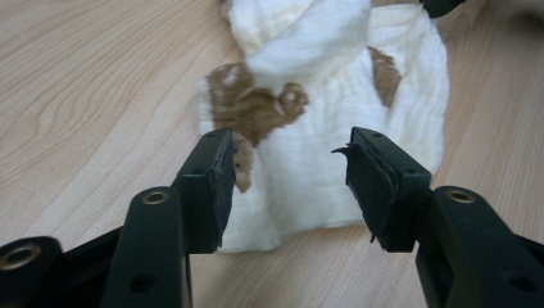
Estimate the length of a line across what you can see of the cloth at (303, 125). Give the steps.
Real size ≈ 12.9 cm
Edge pixels: (200, 125), (442, 125)
Size in the image = 442 - 200 = 242 px
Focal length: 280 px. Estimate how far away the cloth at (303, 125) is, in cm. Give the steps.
Depth = focal length * real size / size in the image = 280 * 12.9 / 242 = 14.9 cm
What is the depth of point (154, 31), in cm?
18.6
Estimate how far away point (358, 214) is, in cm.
13.4
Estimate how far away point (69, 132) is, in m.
0.146
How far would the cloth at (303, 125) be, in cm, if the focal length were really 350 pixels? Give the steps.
Depth = focal length * real size / size in the image = 350 * 12.9 / 242 = 18.7 cm
